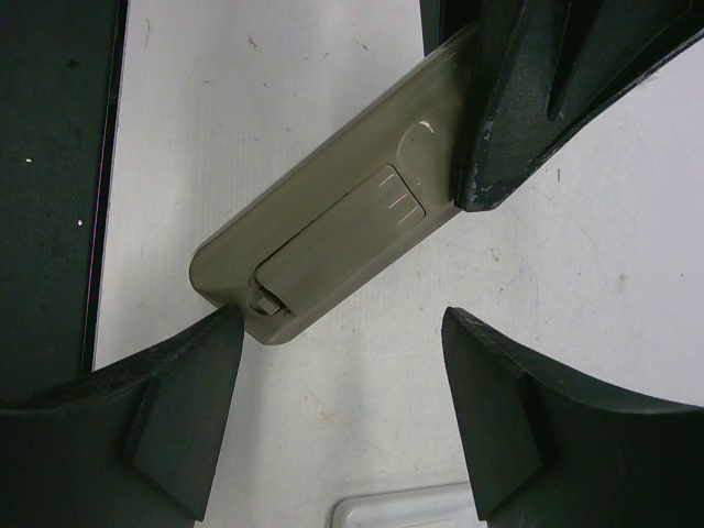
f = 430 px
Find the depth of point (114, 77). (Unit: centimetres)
About 21.8cm.
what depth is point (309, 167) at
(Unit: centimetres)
About 13.3cm.
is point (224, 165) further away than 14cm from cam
Yes.
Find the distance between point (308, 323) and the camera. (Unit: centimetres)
About 15.2cm.
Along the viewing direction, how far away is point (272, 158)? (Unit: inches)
About 10.0in.
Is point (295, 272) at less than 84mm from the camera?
No.
